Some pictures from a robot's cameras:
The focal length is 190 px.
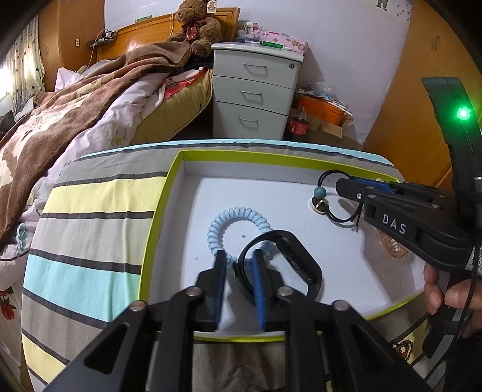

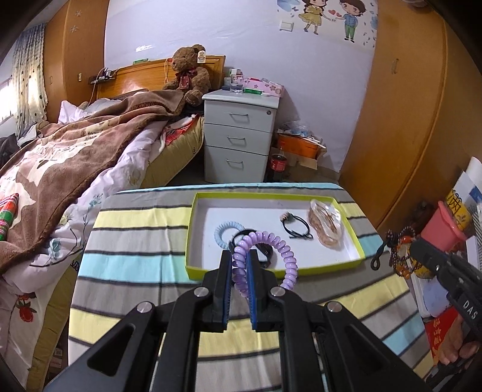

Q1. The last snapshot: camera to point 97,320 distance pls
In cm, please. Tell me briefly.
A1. The distance between the lens and point 97,320 is 16.0cm.

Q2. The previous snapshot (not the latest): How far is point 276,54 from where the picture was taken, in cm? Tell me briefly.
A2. The picture puts point 276,54 at a depth of 55.6cm.

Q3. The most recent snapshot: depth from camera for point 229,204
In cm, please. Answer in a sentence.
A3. Judging by eye, point 229,204 is 34.1cm from the camera.

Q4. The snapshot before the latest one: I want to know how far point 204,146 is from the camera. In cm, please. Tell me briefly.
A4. The picture puts point 204,146 at a depth of 22.0cm.

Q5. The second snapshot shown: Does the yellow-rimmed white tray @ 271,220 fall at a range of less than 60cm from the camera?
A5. Yes

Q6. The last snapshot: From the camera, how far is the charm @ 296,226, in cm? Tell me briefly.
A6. In camera coordinates, the charm @ 296,226 has a depth of 32.7cm.

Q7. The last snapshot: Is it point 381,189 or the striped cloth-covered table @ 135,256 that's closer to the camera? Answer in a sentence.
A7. Weighing point 381,189 against the striped cloth-covered table @ 135,256 for camera distance, the nearer is the striped cloth-covered table @ 135,256.

